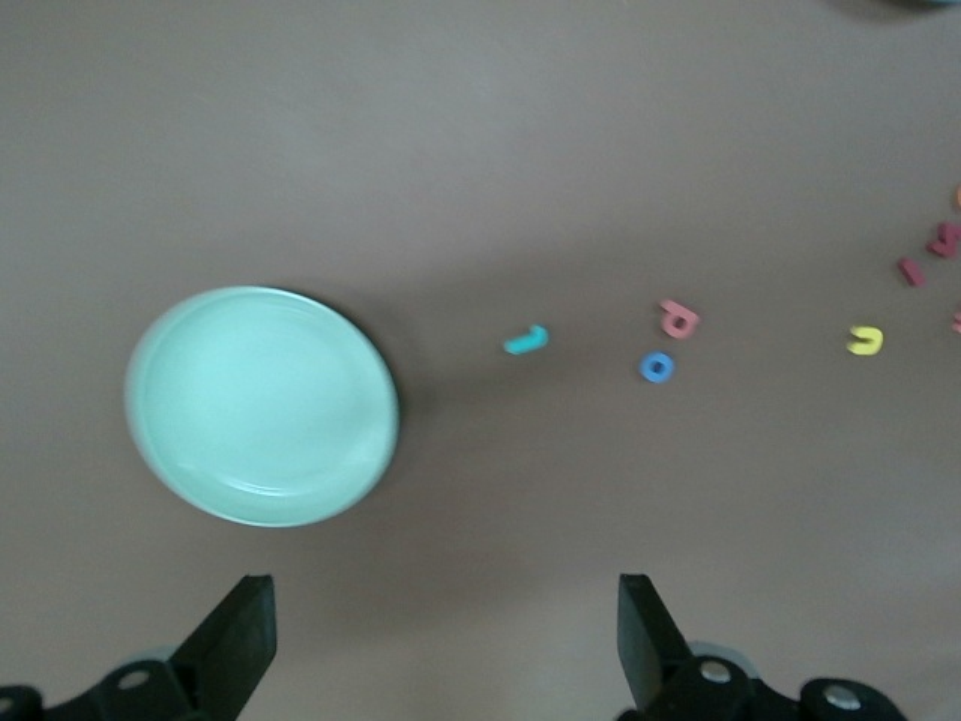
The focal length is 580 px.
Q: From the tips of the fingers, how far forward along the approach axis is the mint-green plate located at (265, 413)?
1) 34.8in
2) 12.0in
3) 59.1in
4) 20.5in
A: 2
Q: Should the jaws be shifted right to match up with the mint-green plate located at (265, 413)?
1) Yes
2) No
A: 2
